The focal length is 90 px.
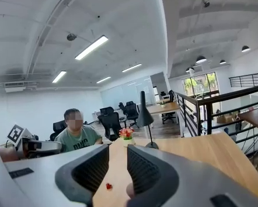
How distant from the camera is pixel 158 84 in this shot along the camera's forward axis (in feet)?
18.16

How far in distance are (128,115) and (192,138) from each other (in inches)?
125.60

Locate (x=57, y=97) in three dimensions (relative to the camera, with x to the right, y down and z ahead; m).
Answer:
(-4.113, -0.356, 4.158)

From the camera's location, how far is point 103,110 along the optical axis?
194.1cm

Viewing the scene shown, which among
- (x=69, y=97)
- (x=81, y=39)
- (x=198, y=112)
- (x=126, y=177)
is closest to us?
(x=126, y=177)

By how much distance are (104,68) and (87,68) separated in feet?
4.11

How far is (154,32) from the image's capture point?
10.052ft

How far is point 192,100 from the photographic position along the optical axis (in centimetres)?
120.4

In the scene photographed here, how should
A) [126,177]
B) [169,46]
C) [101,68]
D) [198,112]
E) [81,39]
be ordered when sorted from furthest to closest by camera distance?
[101,68] > [81,39] > [169,46] > [198,112] > [126,177]

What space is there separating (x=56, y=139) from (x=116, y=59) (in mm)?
5055

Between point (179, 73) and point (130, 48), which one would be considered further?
point (179, 73)

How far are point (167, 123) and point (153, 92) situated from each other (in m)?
2.82

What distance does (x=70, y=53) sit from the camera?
9.587 feet

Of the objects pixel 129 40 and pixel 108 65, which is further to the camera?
pixel 108 65

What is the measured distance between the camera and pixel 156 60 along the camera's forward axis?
4974 mm

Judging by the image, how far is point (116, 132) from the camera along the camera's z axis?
6.458 feet

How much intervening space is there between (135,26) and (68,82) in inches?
187.46

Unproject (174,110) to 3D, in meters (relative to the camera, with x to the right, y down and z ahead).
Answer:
(1.050, 0.155, 1.944)

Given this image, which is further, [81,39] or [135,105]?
[135,105]

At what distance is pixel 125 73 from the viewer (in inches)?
232.38

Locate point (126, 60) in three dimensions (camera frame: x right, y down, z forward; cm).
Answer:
(-13.2, -277.5, 533.4)

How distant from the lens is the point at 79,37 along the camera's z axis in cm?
224.4

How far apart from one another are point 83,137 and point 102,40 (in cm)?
221.0
